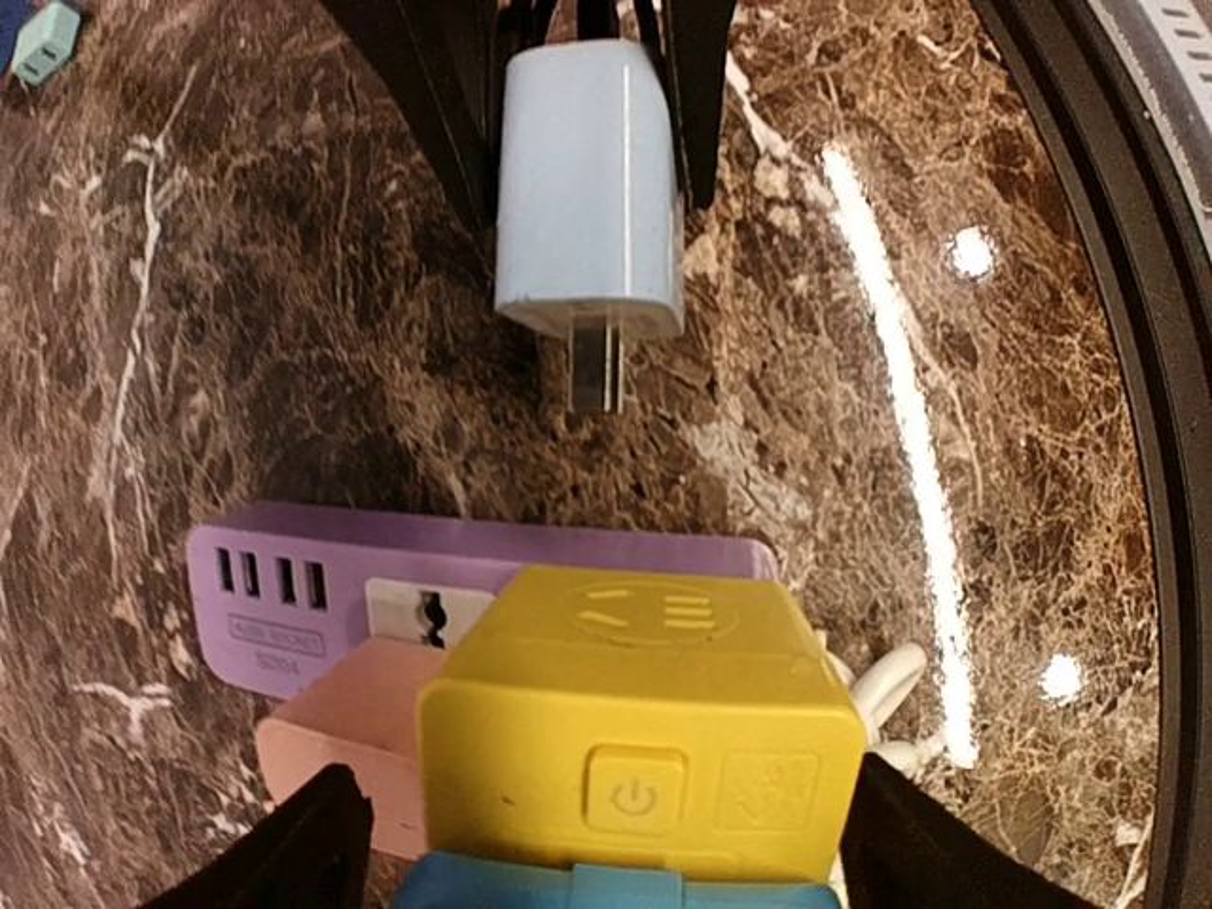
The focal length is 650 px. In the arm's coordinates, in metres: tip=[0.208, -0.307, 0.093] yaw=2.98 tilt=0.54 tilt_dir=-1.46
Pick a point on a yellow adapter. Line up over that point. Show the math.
Yellow adapter: pixel (633, 720)
Going straight down, the gripper lands at: (606, 801)
Gap right in the picture ≈ 0.007 m
Gap up in the picture ≈ 0.020 m
Picture right, in the arm's axes = (cos(yaw), sin(yaw)) = (cos(2.98), sin(2.98)) = (-0.987, 0.161)
Picture up, in the arm's axes = (-sin(yaw), cos(yaw)) = (-0.161, -0.987)
Move = gap right * picture right + gap up * picture up = 0.007 * (-0.987, 0.161) + 0.020 * (-0.161, -0.987) = (-0.010, -0.019) m
Target = tip + move = (0.208, -0.307) + (-0.010, -0.019) = (0.198, -0.326) m
Length of the move = sqrt((-0.010)^2 + (-0.019)^2) = 0.021 m
Lined up already (within 0.02 m)? 0.021 >= 0.02, so no
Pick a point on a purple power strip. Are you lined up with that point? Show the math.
Purple power strip: pixel (279, 572)
Going straight down, the gripper lands at: (606, 801)
Gap right in the picture ≈ -0.091 m
Gap up in the picture ≈ 0.031 m
Picture right, in the arm's axes = (cos(yaw), sin(yaw)) = (cos(2.98), sin(2.98)) = (-0.987, 0.161)
Picture up, in the arm's axes = (-sin(yaw), cos(yaw)) = (-0.161, -0.987)
Move = gap right * picture right + gap up * picture up = -0.091 * (-0.987, 0.161) + 0.031 * (-0.161, -0.987) = (0.085, -0.045) m
Target = tip + move = (0.208, -0.307) + (0.085, -0.045) = (0.293, -0.352) m
Length of the move = sqrt(0.085^2 + (-0.045)^2) = 0.096 m
Lined up (within 0.02 m)? 0.096 >= 0.02, so no
